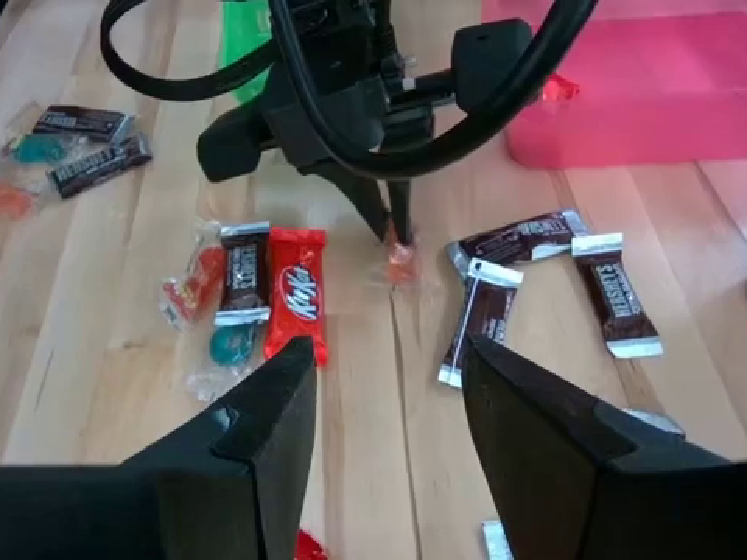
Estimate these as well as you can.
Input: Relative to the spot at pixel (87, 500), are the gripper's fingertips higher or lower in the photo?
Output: Higher.
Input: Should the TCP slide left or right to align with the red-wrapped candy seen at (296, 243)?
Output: Left.
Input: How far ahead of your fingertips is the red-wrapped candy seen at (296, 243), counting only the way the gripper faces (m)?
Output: ~0.215 metres.
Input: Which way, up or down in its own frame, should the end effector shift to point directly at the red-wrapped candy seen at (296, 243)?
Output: Down.
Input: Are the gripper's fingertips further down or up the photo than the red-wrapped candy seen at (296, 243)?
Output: Down.
